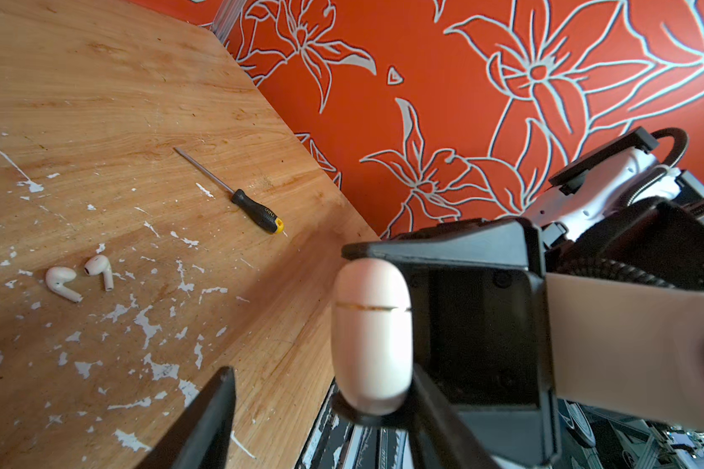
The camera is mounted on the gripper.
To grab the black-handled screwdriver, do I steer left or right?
left

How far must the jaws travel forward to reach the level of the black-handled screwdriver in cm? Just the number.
32.1

